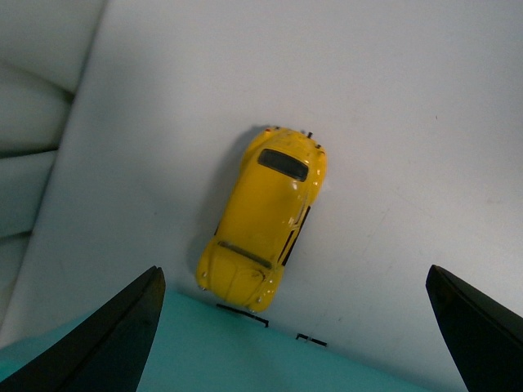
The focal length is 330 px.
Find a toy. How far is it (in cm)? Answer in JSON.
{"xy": [242, 263], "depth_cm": 16.9}
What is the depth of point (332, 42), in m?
0.194
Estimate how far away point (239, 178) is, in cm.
17.3
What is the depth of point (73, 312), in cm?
22.6
